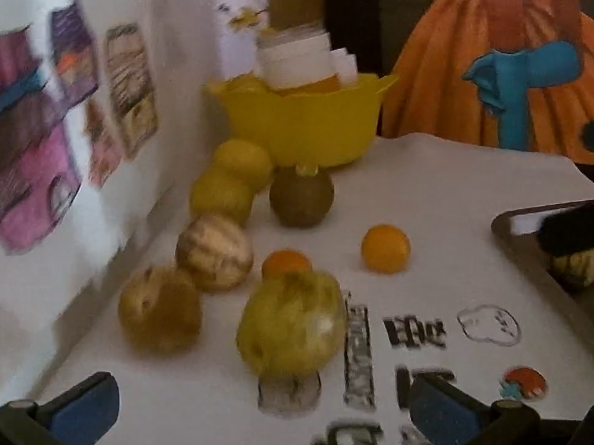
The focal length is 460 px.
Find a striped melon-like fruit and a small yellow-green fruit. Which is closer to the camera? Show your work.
Striped melon-like fruit: pixel (214, 249), depth: about 28.7 cm
Small yellow-green fruit: pixel (159, 310), depth: about 24.0 cm
Depths: 24.0 < 28.7
Answer: small yellow-green fruit
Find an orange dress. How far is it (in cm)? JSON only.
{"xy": [494, 8], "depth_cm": 66.2}
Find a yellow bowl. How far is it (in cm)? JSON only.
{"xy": [326, 129], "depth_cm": 45.2}
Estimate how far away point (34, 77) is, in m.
0.21
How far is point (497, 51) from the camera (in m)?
0.70
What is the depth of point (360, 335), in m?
0.26
